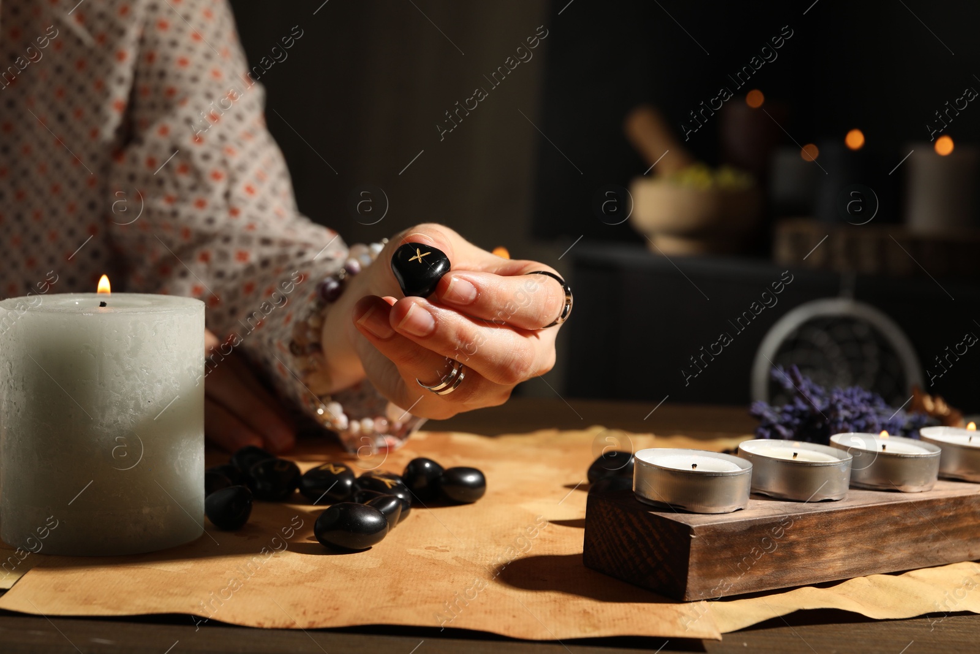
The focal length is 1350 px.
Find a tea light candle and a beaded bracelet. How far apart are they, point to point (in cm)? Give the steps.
Tea light candle: at (691, 480), depth ~ 42.8 cm
Beaded bracelet: at (315, 362), depth ~ 56.7 cm
Offset in the image plane ~ 14.2 cm
Depth offset = 56.7 - 42.8 = 13.9 cm
Distance = sqrt(offset in the image plane**2 + depth offset**2) = sqrt(14.2**2 + 13.9**2) = 19.9 cm
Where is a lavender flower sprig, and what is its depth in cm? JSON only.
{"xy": [830, 413], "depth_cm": 51.3}
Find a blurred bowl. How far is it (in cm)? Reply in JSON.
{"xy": [693, 216], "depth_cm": 118.5}
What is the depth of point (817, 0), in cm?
131.7
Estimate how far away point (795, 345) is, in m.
1.106
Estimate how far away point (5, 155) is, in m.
0.705
